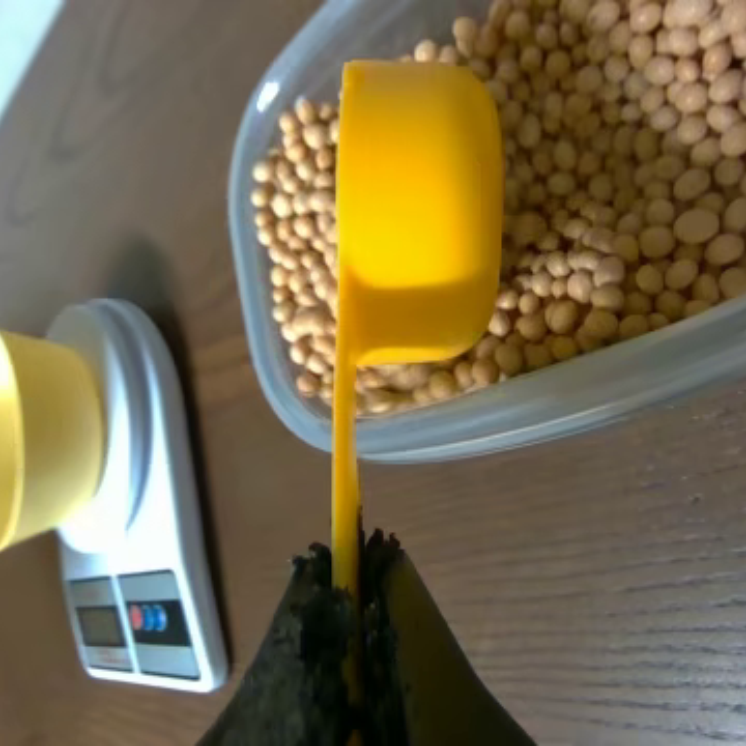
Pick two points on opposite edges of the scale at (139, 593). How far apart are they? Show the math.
True span ≈ 21.4 cm
Edges: (90, 301), (155, 685)
Apparent span = √((155 - 90)² + (685 - 301)²) = 389 px
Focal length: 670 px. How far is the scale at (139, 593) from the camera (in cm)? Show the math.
Depth = focal length · true span / apparent span = 670 · 21.4 / 389 = 36.9 cm
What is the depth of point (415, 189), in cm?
12.0
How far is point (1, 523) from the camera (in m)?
0.375
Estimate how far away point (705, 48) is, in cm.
13.9
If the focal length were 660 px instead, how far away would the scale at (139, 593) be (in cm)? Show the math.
Depth = focal length · true span / apparent span = 660 · 21.4 / 389 = 36.3 cm
